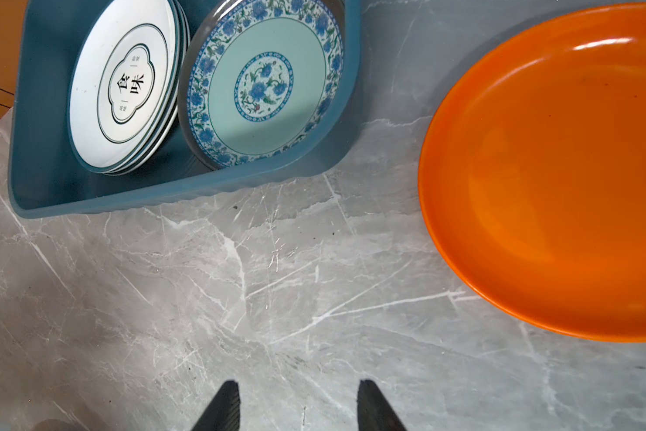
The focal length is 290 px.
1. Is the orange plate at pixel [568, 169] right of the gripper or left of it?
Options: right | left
right
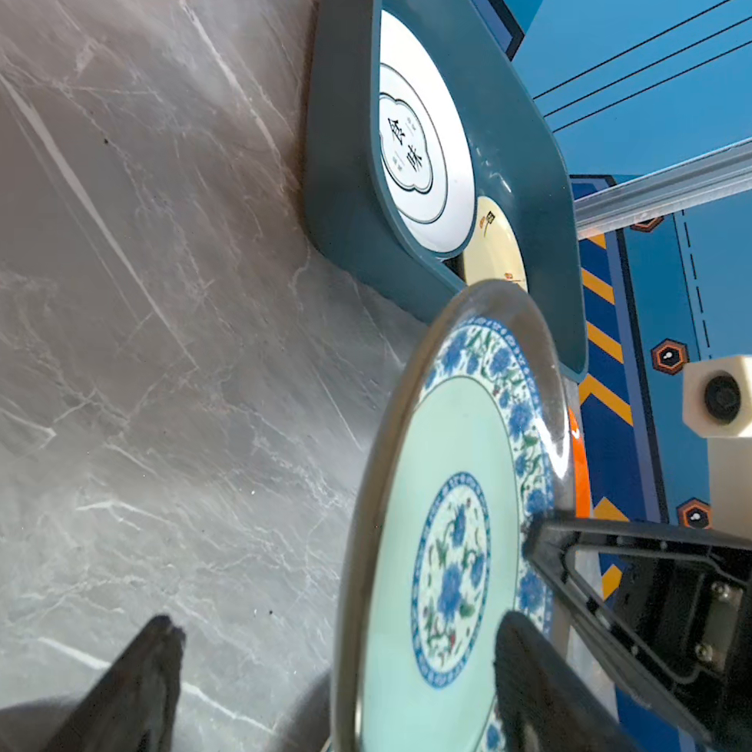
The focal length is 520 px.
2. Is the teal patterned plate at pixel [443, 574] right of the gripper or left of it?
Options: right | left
right
